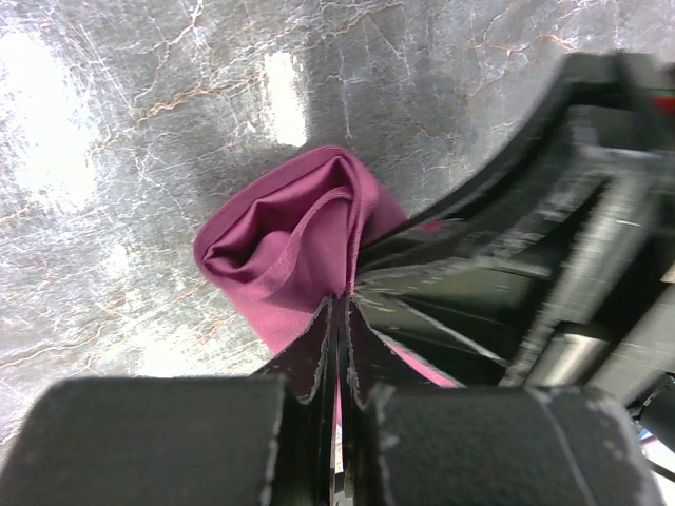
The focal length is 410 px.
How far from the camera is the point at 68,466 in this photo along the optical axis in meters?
0.030

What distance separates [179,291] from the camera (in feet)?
0.558

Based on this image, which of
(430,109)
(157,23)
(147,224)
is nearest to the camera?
(157,23)

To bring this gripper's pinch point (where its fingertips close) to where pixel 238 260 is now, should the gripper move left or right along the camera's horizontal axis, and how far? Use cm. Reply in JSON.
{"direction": "left", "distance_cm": 3.8}

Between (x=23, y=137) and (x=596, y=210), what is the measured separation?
15.8cm

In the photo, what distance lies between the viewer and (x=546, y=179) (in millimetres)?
99

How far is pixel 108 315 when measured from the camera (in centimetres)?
16.4

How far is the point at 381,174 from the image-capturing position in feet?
0.586

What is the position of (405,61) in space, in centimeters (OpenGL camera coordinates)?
(2.4, 7.4, -15.9)

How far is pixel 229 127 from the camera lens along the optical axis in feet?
0.481

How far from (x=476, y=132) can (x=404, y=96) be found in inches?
1.65

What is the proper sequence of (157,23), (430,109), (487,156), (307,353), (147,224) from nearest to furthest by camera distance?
(307,353)
(157,23)
(147,224)
(430,109)
(487,156)

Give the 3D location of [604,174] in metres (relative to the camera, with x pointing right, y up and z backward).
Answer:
(0.050, 0.015, -0.078)

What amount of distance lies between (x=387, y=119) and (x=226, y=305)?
10.5 centimetres

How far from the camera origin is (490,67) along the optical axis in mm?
173

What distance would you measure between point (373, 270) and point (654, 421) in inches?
14.80

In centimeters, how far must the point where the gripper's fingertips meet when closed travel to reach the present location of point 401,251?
3.0

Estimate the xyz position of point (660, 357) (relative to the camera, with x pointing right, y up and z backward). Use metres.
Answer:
(0.077, -0.025, -0.099)

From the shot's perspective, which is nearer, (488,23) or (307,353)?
(307,353)

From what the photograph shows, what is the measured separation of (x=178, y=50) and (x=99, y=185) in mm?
53

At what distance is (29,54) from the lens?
0.117 metres

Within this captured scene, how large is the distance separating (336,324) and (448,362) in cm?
5.4

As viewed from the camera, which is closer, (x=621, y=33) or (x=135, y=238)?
(x=135, y=238)

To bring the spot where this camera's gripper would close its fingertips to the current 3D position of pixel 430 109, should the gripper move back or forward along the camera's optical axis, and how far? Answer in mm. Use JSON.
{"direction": "forward", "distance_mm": 23}

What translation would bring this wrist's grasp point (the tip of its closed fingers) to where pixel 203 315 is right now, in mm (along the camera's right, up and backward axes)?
(-60, -8, -31)

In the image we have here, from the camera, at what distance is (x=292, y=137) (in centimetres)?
15.7

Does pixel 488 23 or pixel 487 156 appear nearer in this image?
pixel 488 23
